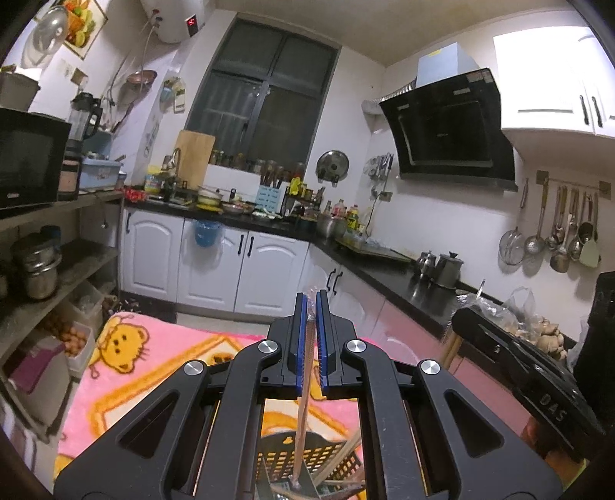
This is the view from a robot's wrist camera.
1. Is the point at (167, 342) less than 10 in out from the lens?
no
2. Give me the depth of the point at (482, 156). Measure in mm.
Close to 875 mm.
